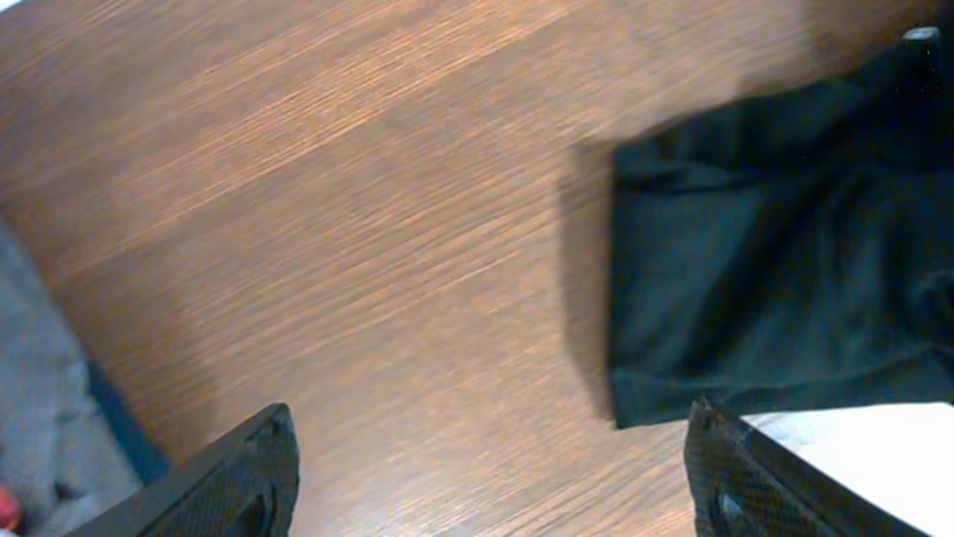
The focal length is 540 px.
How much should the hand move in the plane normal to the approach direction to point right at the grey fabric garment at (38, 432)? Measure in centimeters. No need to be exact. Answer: 21 to the left, 11 down
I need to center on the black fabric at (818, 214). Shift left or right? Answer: right
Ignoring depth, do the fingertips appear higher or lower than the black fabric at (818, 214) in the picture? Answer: lower
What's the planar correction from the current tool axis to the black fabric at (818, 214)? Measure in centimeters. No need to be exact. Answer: 17 to the right, 4 down
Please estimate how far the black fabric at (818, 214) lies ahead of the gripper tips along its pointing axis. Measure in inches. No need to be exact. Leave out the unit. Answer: 7
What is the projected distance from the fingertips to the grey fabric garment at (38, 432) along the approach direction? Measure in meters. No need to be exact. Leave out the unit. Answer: 0.11
